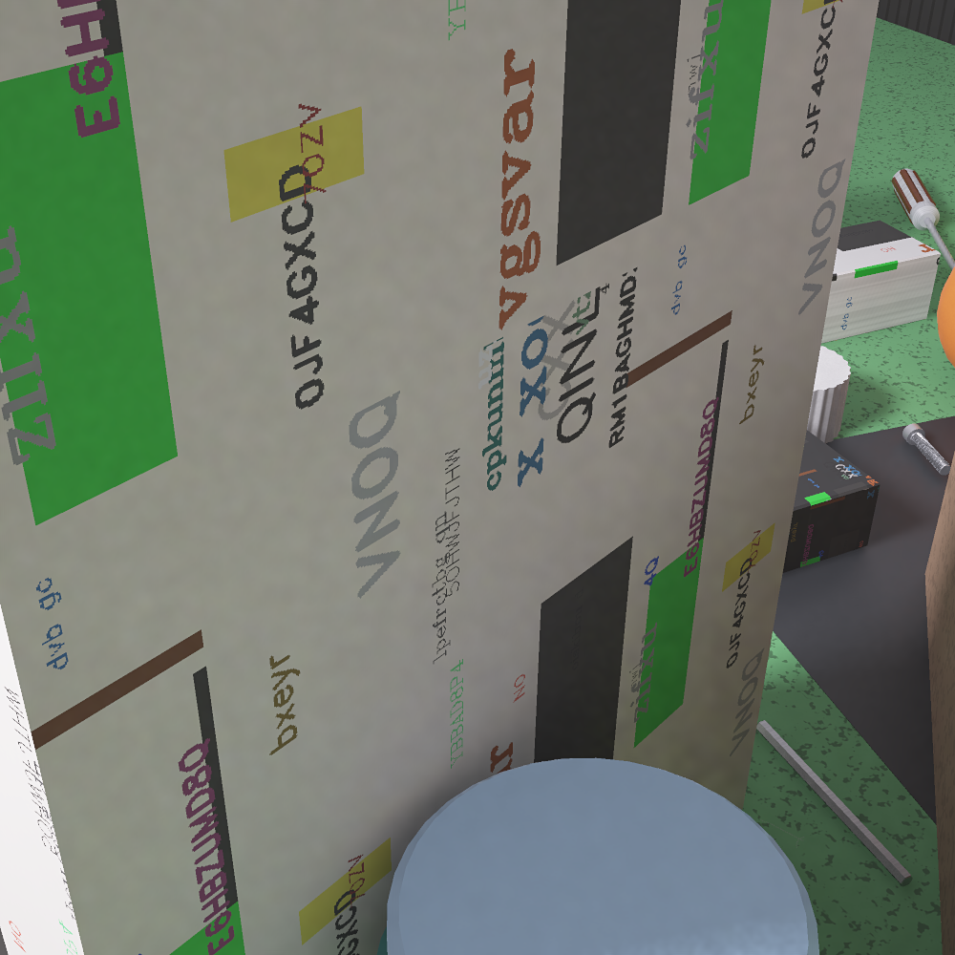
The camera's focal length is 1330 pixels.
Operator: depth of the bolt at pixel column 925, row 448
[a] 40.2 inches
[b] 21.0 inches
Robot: b
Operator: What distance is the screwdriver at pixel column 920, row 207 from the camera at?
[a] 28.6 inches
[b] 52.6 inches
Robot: a
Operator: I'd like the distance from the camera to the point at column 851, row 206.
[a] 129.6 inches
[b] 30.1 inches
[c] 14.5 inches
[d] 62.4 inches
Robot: b
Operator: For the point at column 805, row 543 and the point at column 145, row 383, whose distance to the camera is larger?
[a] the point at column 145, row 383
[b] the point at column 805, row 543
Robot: b
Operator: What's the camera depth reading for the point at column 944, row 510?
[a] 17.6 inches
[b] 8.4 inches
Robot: a
